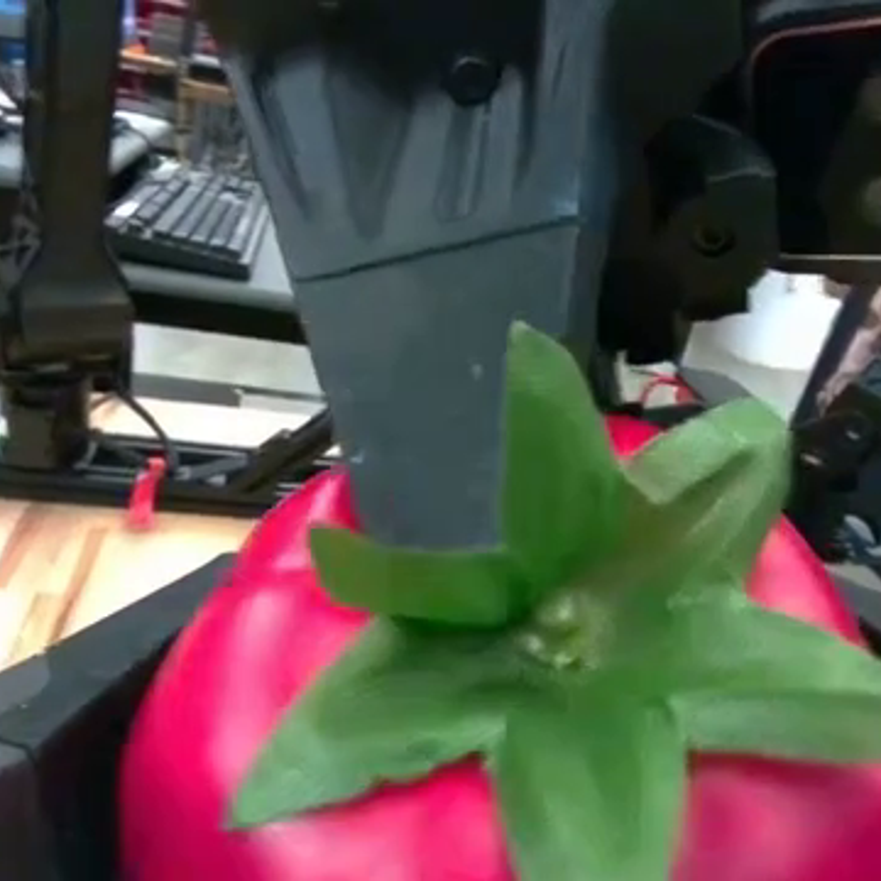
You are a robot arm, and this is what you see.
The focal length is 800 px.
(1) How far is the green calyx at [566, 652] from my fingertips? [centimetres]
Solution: About 5.2 centimetres straight-line.
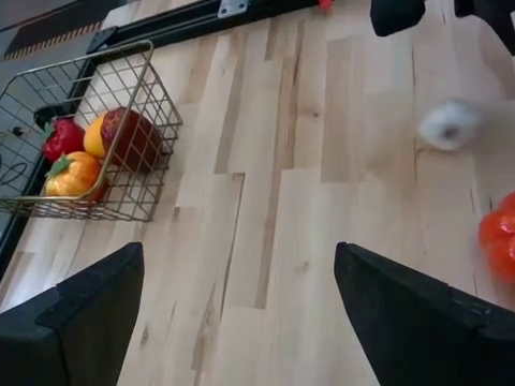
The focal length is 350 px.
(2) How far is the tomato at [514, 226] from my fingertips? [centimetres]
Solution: About 23.2 centimetres straight-line.
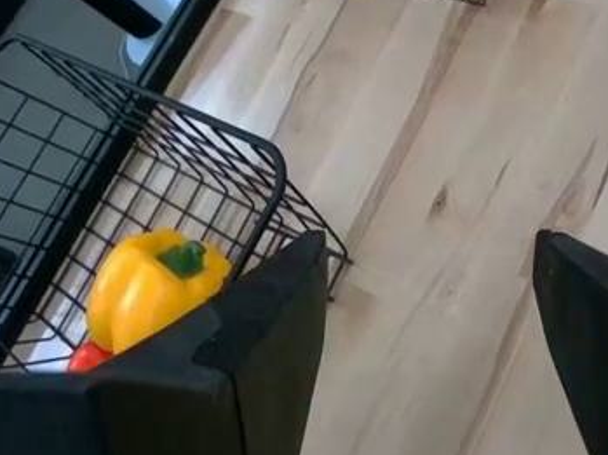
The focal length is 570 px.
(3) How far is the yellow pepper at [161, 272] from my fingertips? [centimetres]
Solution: About 26.5 centimetres straight-line.
